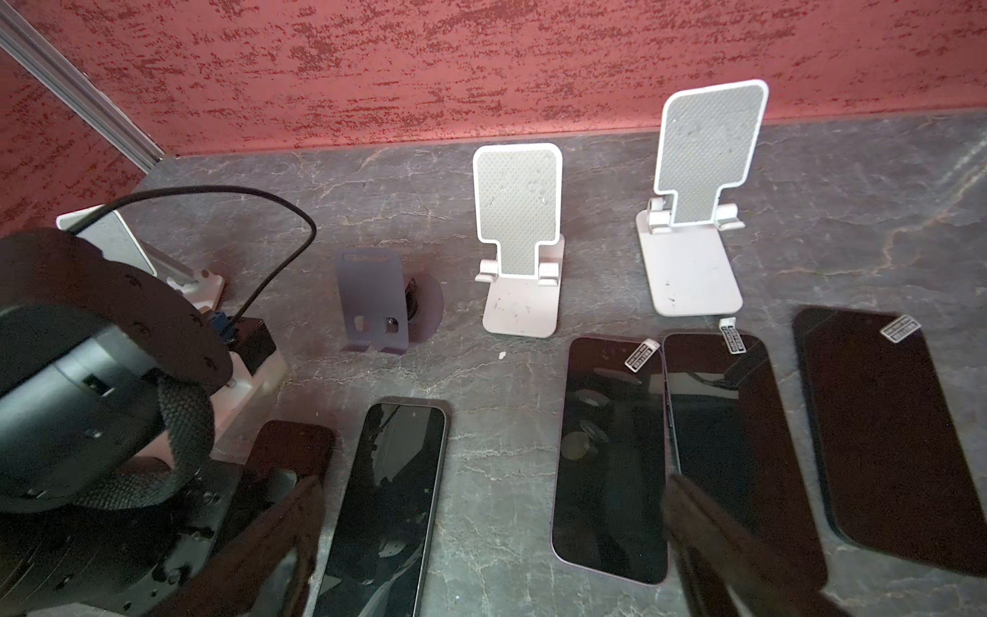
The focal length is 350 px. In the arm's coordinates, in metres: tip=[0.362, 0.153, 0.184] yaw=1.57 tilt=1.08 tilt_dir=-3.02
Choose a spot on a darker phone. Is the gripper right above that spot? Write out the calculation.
Darker phone: at (378, 551)
Where the gripper would land: (544, 536)
Offset right in the image ≈ -0.113 m
Offset up in the image ≈ -0.008 m
Image right, in the arm's axes = (cos(yaw), sin(yaw)) = (cos(1.57), sin(1.57)) = (0.001, 1.000)
Image up, in the arm's axes = (-sin(yaw), cos(yaw)) = (-1.000, 0.001)
Move = offset right × image right + offset up × image up = -0.113 × (0.001, 1.000) + (-0.008) × (-1.000, 0.001) = (0.008, -0.113) m
Goal = tip + move = (0.362, 0.153) + (0.008, -0.113) = (0.370, 0.040) m
Length of the move = √(0.008² + (-0.113)²) = 0.113 m
Lined up (within 0.02 m)? 0.113 ≥ 0.02, so no
